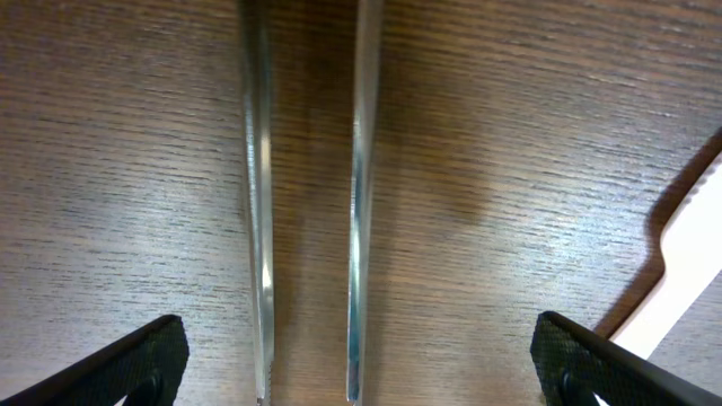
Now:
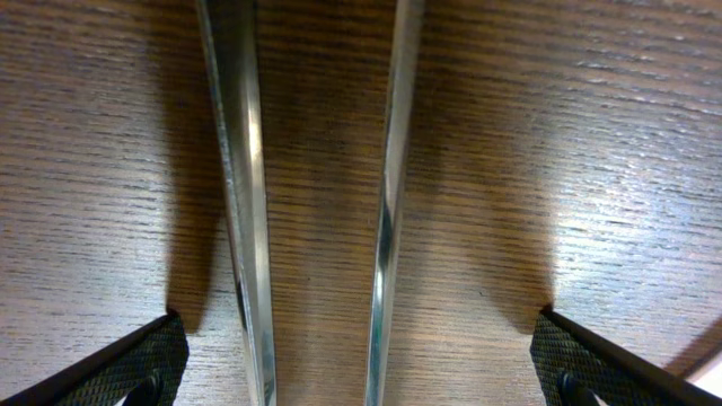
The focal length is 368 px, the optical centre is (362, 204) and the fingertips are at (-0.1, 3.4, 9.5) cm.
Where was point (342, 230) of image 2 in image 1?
[331, 176]
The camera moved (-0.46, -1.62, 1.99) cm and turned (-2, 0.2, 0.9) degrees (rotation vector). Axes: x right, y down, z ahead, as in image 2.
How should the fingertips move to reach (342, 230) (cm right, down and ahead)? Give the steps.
In image 1: (331, 176)
Lens distortion: small
With the camera's turn undone = (331, 176) rotated by (2, -0.2, -0.9) degrees = (329, 164)
Shift in y = 164 - 230 = -66 px
Pixels from centre = 164 - 204 = -40 px
Depth = (focal length * move down - pixels from centre * move ahead) / shift = (368 * (-1.62) - (-40) * 1.99) / (-66) = (-596.16 - (-79.6)) / (-66) = -516.56 / (-66) = 7.8 cm
Right of the camera = (x - centre x) * depth / focal length = (342 - 362) * 7.8 / 368 = -0.4 cm
Down from the camera = (y - centre y) * depth / focal length = (230 - 204) * 7.8 / 368 = 0.6 cm
Offset = (right, down, depth) - fingertips = (-0.4, 0.6, 7.8) - (-0.1, 3.4, 9.5) = (-0.3, -2.8, -1.7) cm
If I closed now, would that point be between the fingertips? no
